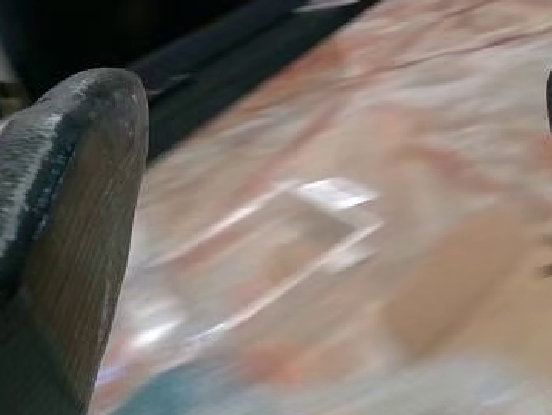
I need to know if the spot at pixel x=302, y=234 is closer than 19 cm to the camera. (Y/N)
N.
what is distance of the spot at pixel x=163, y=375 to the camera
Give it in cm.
About 30.4 cm.
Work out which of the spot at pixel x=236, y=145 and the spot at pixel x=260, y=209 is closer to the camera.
The spot at pixel x=260, y=209.
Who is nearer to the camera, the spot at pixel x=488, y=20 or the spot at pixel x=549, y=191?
The spot at pixel x=549, y=191.
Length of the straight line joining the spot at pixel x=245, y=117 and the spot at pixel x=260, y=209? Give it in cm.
About 21.2 cm.
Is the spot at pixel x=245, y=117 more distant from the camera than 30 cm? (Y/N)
Y.
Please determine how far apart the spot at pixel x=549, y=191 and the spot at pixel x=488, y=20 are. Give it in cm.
About 33.0 cm.
